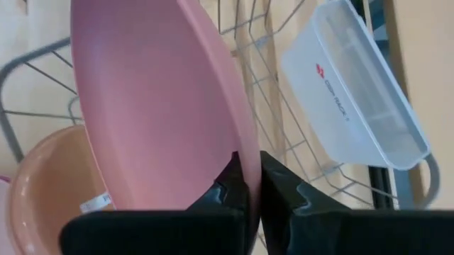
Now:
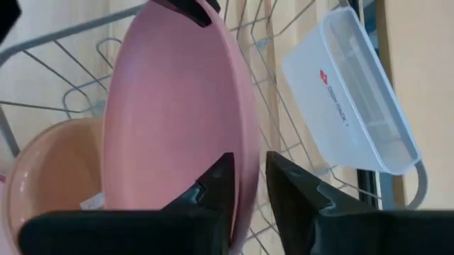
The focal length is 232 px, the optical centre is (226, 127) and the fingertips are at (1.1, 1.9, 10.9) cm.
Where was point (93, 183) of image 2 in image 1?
[89, 186]
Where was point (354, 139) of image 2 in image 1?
[355, 134]
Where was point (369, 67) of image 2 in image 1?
[370, 59]
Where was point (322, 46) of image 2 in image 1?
[316, 38]
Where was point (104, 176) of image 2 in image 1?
[103, 177]
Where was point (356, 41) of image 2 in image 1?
[354, 32]
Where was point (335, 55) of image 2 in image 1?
[331, 47]
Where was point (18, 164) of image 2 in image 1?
[20, 170]
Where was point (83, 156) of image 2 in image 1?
[83, 160]
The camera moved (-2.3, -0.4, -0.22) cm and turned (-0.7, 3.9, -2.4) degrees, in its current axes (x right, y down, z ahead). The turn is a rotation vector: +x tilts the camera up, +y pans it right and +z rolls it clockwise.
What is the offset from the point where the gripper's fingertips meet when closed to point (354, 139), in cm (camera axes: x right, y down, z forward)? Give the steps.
Same point in image 1: (355, 134)
Lens distortion: small
Corrected for the turn = (355, 134) rotated by (0.7, -3.9, 2.4) degrees = (335, 136)
Parallax in x = 335 − 354 = -19 px
Pixels from centre = 335 − 226 = 109 px
Depth = (focal length × move right − pixels from centre × move ahead) / parallax = (232 × (-2.3) − 109 × (-0.22)) / (-19) = (-533.6 − (-23.98)) / (-19) = -509.62 / (-19) = 26.8 cm
Right of the camera = (x − centre x) × depth / focal length = (354 − 226) × 26.8 / 232 = 14.8 cm
Down from the camera = (y − centre y) × depth / focal length = (139 − 127) × 26.8 / 232 = 1.4 cm
Offset = (right, down, depth) − fingertips = (14.8, 1.4, 26.8) − (1.1, 1.9, 10.9) = (13.7, -0.5, 15.9) cm
Between the fingers? no
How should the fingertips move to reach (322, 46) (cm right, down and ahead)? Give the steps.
Same point in image 1: (316, 38)
Lens distortion: small
Corrected for the turn = (316, 38) rotated by (0.7, -3.9, 2.4) degrees = (302, 40)
Parallax in x = 302 − 322 = -20 px
Pixels from centre = 302 − 226 = 76 px
Depth = (focal length × move right − pixels from centre × move ahead) / parallax = (232 × (-2.3) − 76 × (-0.22)) / (-20) = (-533.6 − (-16.72)) / (-20) = -516.88 / (-20) = 25.8 cm
Right of the camera = (x − centre x) × depth / focal length = (322 − 226) × 25.8 / 232 = 10.7 cm
Down from the camera = (y − centre y) × depth / focal length = (46 − 127) × 25.8 / 232 = -9.0 cm
Offset = (right, down, depth) − fingertips = (10.7, -9.0, 25.8) − (1.1, 1.9, 10.9) = (9.6, -10.9, 14.9) cm
Between the fingers? no
